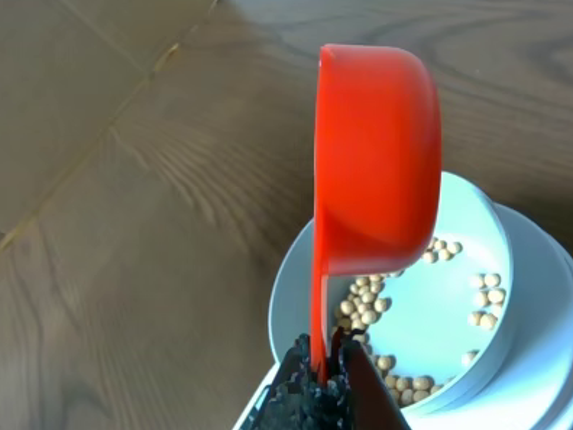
**Is the surface at (214, 186) nearer to the point the photo was taken from than the surface at (426, 388)?**
no

**Find the depth of the surface at (64, 128). (in cm)**
Looks like 84.9 cm.

**Is the surface at (379, 246) nearer to the camera than the surface at (504, 18), or the other way round?**
The surface at (379, 246), by the look of it.

**What distance separates the surface at (119, 298) from the camera, in cm?**
51.3 cm, roughly.

**Estimate the camera's range to the surface at (9, 424). (in cm)**
I'd say 51.2 cm.

